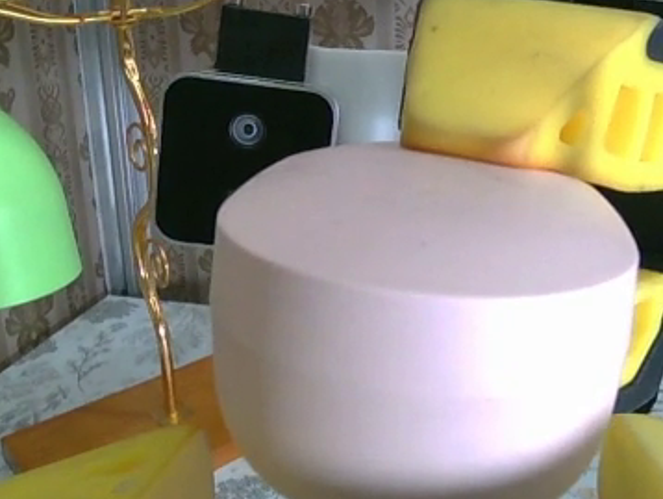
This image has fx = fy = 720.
[INFO] the spot at (130, 78) distance from lens: 0.478 meters
[INFO] measured depth of the spot at (23, 273): 0.407 meters
[INFO] depth reading for the spot at (217, 97): 0.172 meters
[INFO] the spot at (471, 36) vs the spot at (558, 305) depth delta: 0.030 meters
